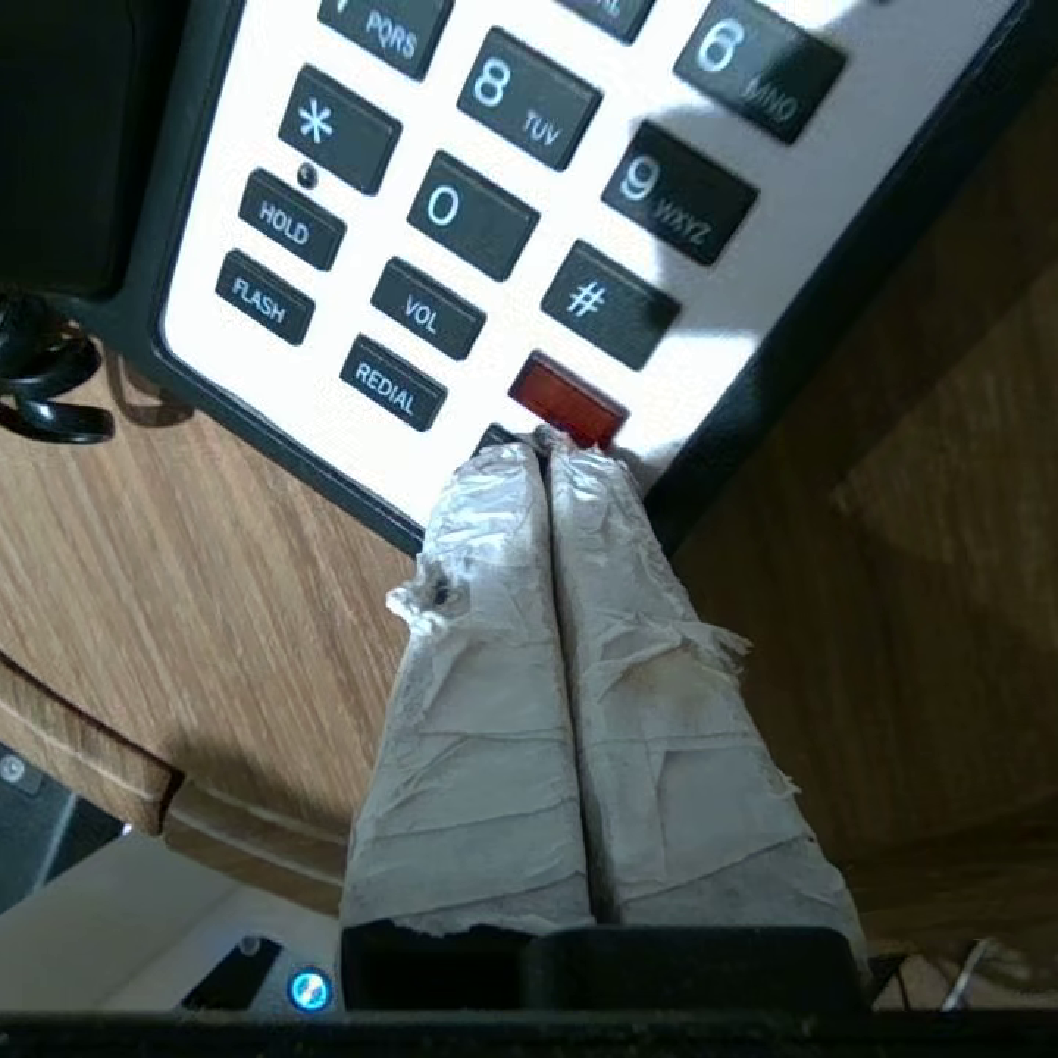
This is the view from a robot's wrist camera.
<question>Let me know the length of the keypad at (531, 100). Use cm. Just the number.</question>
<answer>1.4</answer>
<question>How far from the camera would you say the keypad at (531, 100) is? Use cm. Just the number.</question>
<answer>10.4</answer>
